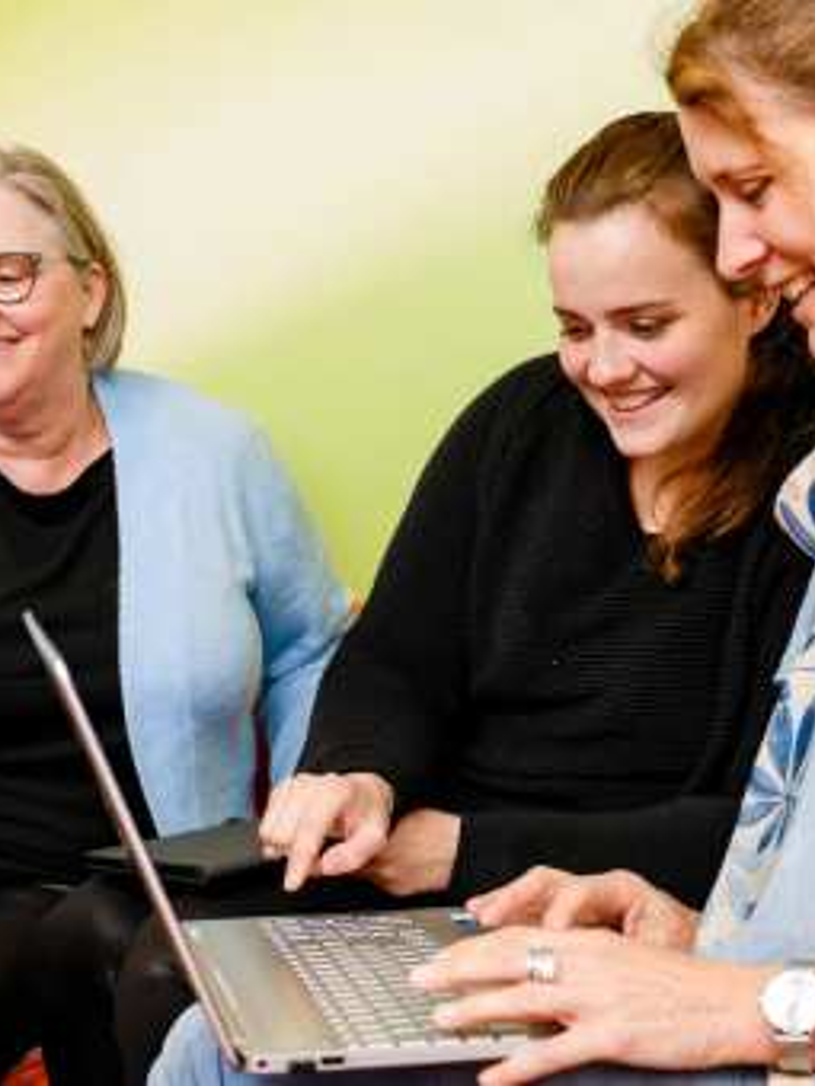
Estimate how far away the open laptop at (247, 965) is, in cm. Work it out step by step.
Edges: (63, 705), (535, 1033)
Actual span ≈ 36.1 cm
Apparent span = √((535 - 63)² + (1033 - 705)²) = 575 px
Focal length ≈ 2080 px
Depth = focal length × actual span / apparent span = 2080 × 36.1 / 575 = 130.6 cm
